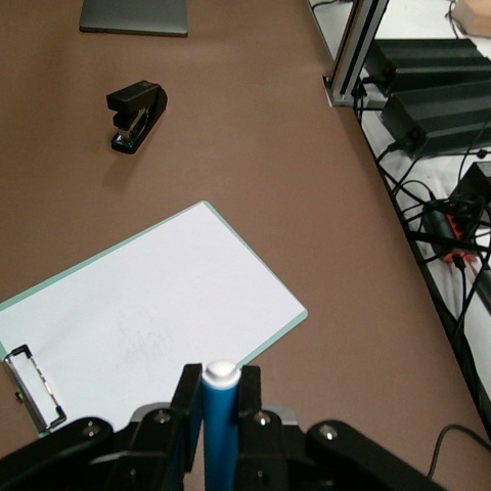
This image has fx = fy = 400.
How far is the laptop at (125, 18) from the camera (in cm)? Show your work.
True size ≈ 21.3 cm
Edge pixels: (80, 18), (186, 18)
Size in the image = 186 - 80 = 106 px
Distance = focal length × true size / size in the image = 400 × 21.3 / 106 = 80.4 cm
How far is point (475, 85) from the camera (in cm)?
76.2
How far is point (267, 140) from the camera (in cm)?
66.5
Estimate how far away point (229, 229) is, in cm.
54.7
